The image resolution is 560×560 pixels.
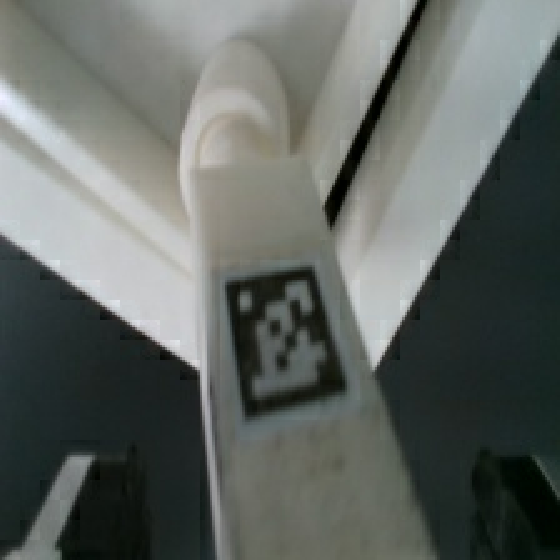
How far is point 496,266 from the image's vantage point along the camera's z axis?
0.16 metres

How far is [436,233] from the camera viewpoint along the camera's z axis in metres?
0.12

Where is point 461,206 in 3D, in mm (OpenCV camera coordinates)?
(53, -12, 118)

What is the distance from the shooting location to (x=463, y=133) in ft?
0.36

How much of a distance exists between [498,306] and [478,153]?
70 mm

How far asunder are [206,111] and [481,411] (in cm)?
15.3

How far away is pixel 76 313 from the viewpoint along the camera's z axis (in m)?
0.17

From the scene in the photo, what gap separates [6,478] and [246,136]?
19.2 centimetres

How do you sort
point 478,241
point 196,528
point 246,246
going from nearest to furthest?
point 246,246, point 478,241, point 196,528

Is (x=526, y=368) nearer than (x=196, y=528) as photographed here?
Yes

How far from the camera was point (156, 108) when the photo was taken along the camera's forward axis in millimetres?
134

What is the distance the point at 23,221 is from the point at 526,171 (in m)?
0.17

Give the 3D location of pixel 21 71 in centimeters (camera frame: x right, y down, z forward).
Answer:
(-7.5, -3.3, 11.2)

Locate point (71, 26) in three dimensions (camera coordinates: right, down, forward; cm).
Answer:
(-6.7, -4.4, 12.4)

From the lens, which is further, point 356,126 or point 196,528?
point 196,528

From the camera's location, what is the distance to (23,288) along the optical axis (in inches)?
6.54

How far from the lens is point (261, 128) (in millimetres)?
114

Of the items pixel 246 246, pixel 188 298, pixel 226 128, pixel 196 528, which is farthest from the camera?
pixel 196 528

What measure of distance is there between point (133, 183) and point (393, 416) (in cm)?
13.2

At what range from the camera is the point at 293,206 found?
0.309 ft

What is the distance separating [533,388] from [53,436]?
23.2 centimetres

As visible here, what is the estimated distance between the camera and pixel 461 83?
0.10m

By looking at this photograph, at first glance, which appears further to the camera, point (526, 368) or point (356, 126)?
point (526, 368)
